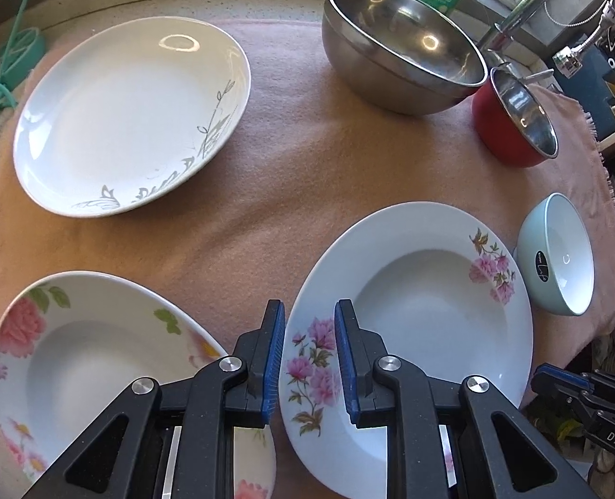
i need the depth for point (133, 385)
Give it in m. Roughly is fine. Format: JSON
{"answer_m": 0.06}

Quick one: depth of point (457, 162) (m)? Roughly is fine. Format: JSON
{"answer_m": 0.23}

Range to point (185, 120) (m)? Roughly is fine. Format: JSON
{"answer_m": 0.17}

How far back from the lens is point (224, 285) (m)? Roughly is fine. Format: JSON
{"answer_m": 0.16}

